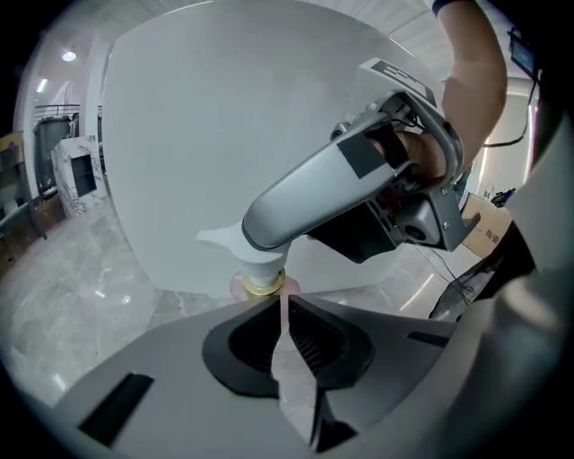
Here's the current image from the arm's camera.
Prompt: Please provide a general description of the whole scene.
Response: A wide-angle view shows a person's arm reaching into a grey and black hand-held device with a white tip, in front of a large pale panel. Part of another grey device with black fittings fills the foreground. A shiny pale floor, bright lights and assorted equipment are visible around the panel.

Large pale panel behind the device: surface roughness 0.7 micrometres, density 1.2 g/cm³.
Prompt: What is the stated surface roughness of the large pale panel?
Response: 0.7 micrometres

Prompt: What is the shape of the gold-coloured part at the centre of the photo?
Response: It is round and ring-like.

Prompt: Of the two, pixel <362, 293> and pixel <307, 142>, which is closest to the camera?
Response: Pixel <307, 142>

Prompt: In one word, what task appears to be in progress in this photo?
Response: Manipulation

